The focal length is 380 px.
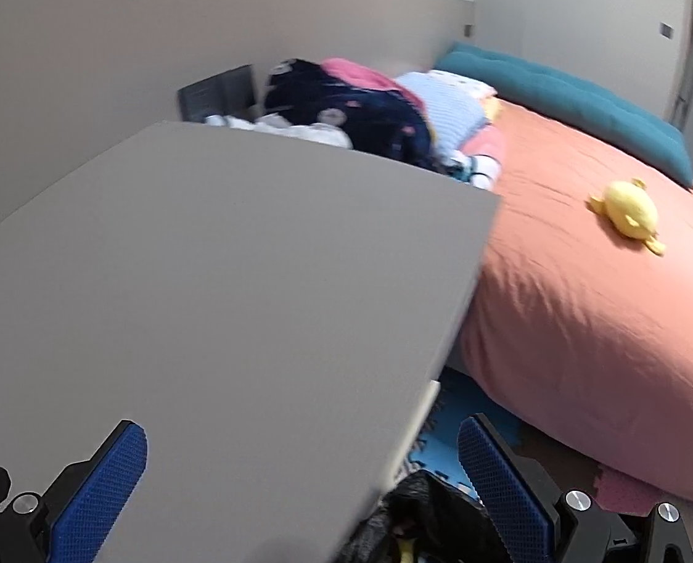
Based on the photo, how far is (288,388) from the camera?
196 millimetres

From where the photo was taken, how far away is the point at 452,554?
63.5 centimetres

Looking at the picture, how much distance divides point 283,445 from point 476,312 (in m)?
0.68

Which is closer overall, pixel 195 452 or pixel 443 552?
pixel 195 452

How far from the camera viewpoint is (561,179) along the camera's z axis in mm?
1017

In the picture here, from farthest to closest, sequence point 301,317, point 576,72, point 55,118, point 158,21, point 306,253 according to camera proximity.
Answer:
point 576,72, point 158,21, point 55,118, point 306,253, point 301,317

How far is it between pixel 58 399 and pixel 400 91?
64.7 cm

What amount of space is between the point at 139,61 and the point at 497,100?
147.9 centimetres

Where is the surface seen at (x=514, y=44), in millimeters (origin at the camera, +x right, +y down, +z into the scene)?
(1238, -1690, 2118)

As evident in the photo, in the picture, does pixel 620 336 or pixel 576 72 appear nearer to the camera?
pixel 620 336

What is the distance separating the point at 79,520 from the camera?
0.06 meters

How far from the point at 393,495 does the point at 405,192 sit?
547 millimetres

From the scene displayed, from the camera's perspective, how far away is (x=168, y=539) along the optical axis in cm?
13.0

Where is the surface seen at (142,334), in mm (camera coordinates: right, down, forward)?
(-130, 32, 216)

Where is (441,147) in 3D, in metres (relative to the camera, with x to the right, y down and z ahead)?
(0.210, -0.291, 0.774)

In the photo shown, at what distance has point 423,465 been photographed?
86.5 centimetres

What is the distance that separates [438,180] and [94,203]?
35.9 cm

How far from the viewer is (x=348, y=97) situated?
1.900 feet

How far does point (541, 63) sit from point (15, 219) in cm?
295.3

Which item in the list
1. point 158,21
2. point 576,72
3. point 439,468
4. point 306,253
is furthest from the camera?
point 576,72

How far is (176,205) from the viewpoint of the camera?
323 millimetres

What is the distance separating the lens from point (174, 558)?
0.12 metres

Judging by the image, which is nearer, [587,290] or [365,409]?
[365,409]
